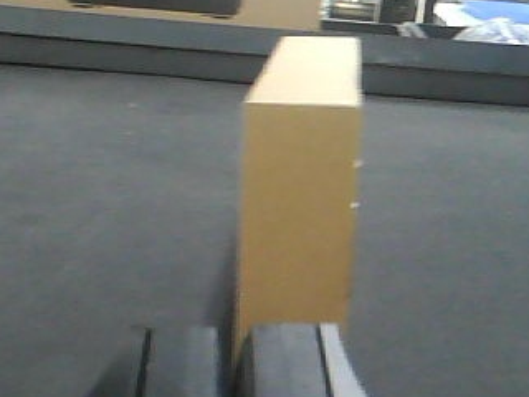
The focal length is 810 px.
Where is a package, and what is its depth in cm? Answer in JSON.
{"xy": [305, 100], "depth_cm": 37.8}
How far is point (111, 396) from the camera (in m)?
0.102
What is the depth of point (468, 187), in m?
0.746
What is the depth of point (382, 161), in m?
0.810
